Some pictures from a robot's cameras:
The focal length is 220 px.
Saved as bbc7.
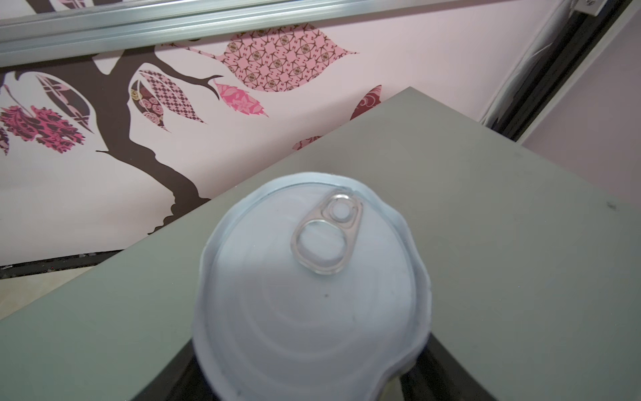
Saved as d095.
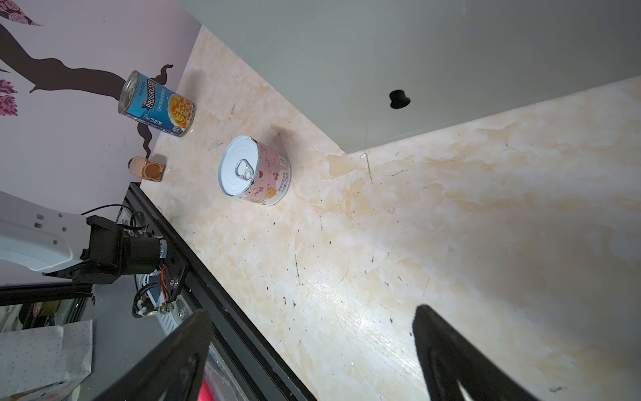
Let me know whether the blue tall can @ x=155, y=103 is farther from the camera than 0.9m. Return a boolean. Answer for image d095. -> False
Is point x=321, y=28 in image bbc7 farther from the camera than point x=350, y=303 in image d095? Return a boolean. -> True
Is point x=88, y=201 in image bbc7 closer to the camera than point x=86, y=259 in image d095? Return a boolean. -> False
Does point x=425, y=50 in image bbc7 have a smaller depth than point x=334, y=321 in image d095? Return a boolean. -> False
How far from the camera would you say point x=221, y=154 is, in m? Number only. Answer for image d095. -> 0.414
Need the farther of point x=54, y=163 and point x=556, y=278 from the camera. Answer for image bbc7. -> point x=54, y=163
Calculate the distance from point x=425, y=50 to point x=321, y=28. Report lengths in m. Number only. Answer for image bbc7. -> 0.147
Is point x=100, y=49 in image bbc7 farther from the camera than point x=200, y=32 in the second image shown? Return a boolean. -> False
